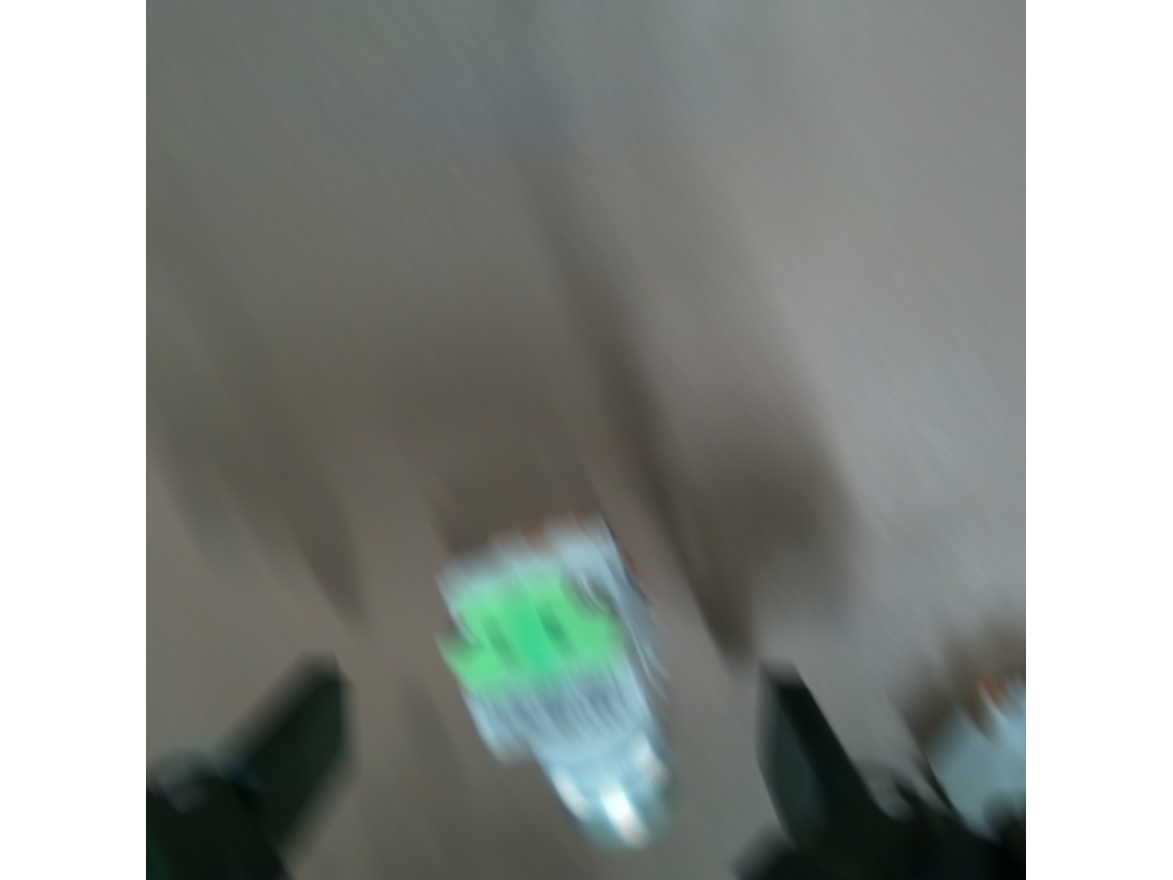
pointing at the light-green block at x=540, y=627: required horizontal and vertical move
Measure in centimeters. Move 0.1 centimeters to the left and 3.1 centimeters up to align with the light-green block at x=540, y=627.
